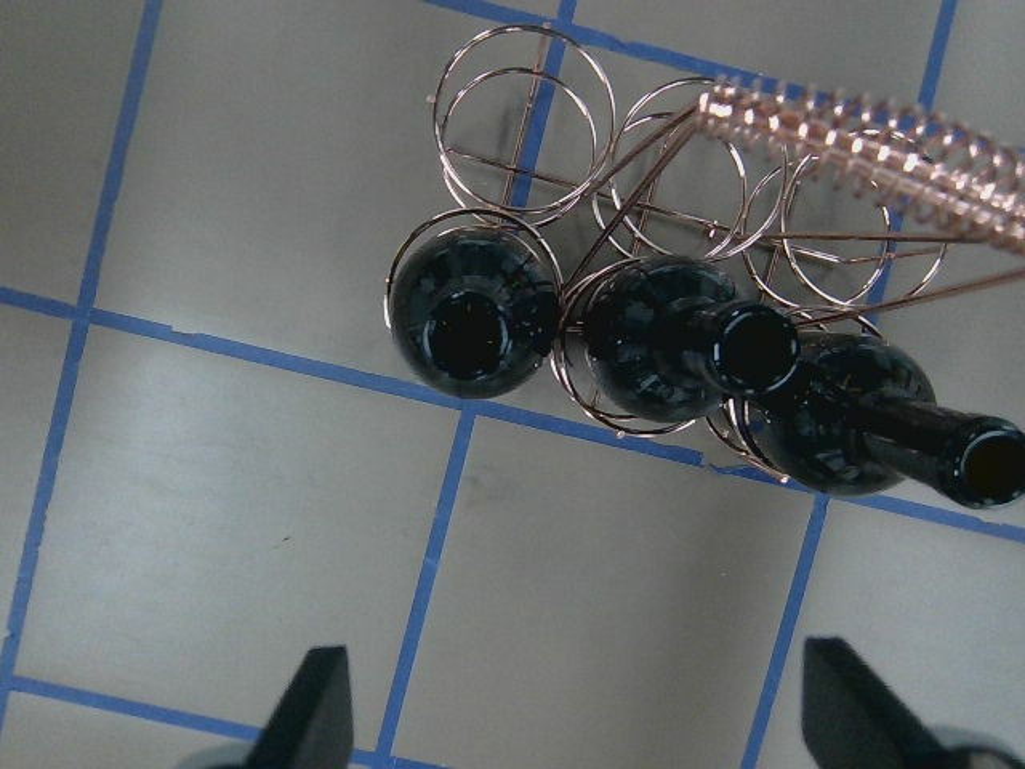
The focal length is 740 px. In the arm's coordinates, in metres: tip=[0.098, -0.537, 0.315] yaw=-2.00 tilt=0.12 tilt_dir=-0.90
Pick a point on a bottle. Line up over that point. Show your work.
Bottle: pixel (675, 343)
Spot straight below the gripper: (511, 472)
Gap right in the picture: about 0.054 m
Gap up in the picture: about 0.071 m
Picture right, in the arm's axes = (cos(yaw), sin(yaw)) = (cos(-2.00), sin(-2.00)) = (-0.416, -0.909)
Picture up, in the arm's axes = (-sin(yaw), cos(yaw)) = (0.909, -0.416)
Move = gap right * picture right + gap up * picture up = 0.054 * (-0.416, -0.909) + 0.071 * (0.909, -0.416) = (0.042, -0.079) m
New position = tip + move = (0.098, -0.537) + (0.042, -0.079) = (0.140, -0.616) m
Distance to move = sqrt(0.042^2 + (-0.079)^2) = 0.089 m
Lined up to begin with (within 0.02 m)? 0.089 >= 0.02, so no
